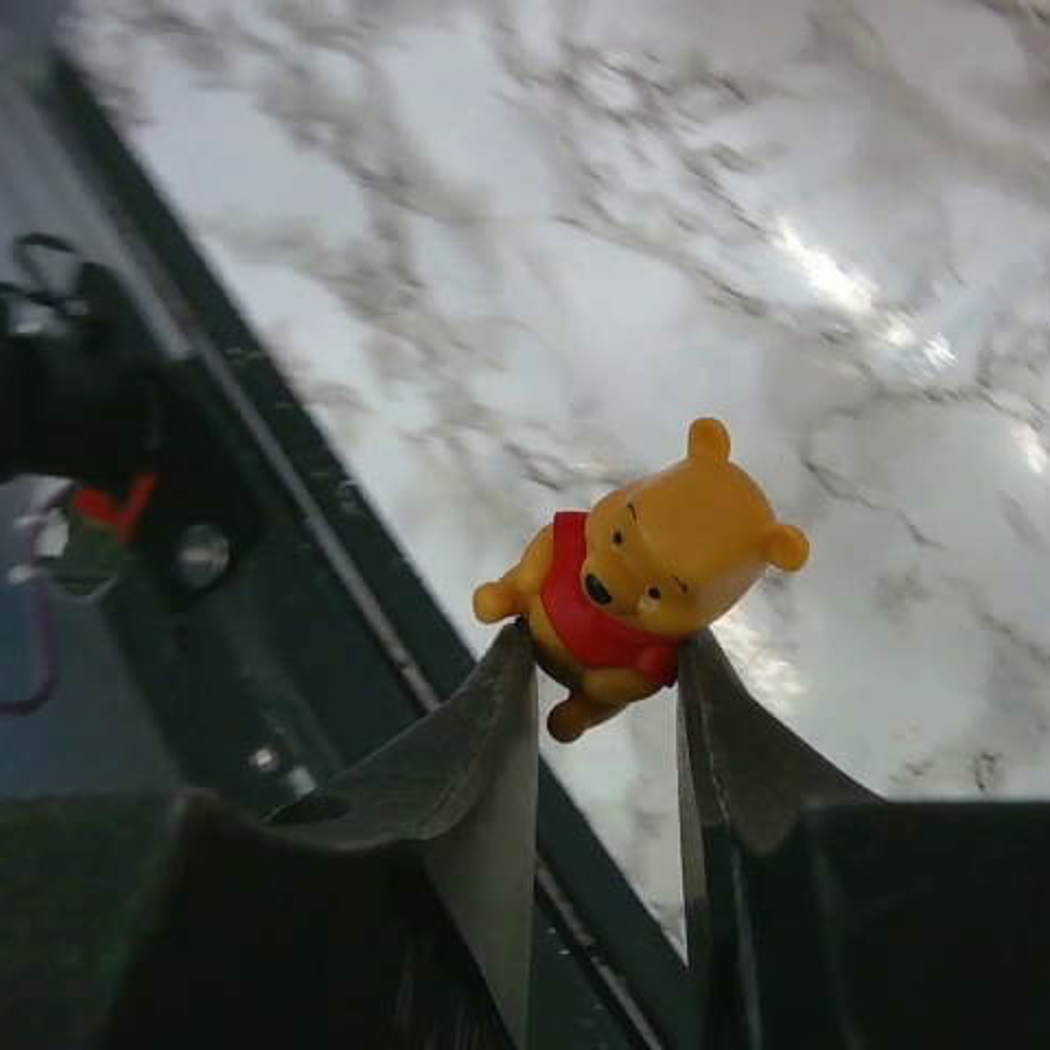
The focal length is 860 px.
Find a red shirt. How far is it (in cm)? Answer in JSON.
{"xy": [591, 635], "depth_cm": 12.5}
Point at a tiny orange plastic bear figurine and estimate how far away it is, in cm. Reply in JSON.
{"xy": [615, 580], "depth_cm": 11.5}
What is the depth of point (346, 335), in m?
0.388
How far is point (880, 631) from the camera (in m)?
0.280
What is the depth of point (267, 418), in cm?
40.7
